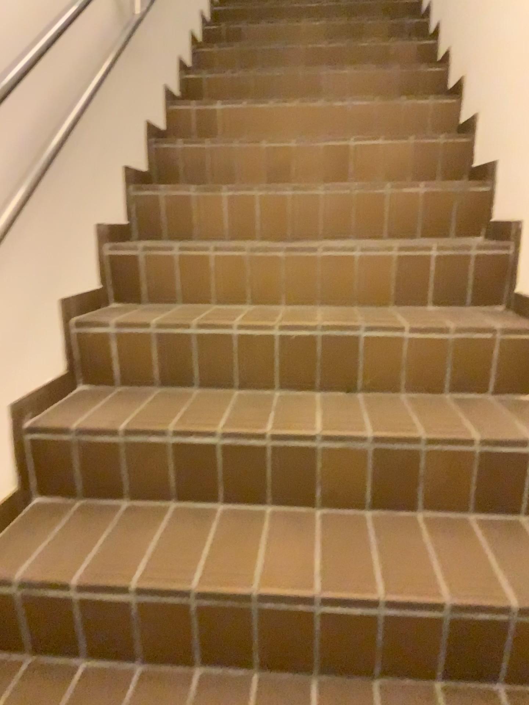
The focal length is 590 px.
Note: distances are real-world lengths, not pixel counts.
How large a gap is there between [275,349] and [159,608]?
68 cm

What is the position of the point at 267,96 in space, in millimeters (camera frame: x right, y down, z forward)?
(17, -1072, 2551)

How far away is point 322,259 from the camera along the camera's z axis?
1.72m

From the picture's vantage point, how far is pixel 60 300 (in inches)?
57.9

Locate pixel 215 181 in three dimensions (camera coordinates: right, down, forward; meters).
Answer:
(-0.18, -0.59, 2.14)

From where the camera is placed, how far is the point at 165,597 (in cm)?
104

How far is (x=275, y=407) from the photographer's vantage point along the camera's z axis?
1383mm

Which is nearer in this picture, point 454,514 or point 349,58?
point 454,514

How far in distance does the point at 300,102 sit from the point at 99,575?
2086mm

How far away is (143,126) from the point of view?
6.87 ft

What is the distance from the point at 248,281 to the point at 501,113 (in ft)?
3.17

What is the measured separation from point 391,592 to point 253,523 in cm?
32

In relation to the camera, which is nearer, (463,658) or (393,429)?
(463,658)

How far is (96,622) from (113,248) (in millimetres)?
1063

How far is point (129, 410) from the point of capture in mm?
1371

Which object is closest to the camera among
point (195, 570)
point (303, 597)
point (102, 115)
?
point (303, 597)

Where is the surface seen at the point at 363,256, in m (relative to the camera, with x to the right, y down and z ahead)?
(0.29, -0.25, 1.70)

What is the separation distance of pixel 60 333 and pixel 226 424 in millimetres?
507

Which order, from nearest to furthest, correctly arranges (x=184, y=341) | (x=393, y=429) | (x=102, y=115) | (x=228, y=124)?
(x=393, y=429), (x=184, y=341), (x=102, y=115), (x=228, y=124)

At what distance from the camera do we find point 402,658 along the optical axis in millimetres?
1033

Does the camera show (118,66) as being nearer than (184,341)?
No

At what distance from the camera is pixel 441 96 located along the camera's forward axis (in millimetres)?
2404

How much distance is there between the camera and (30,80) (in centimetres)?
129
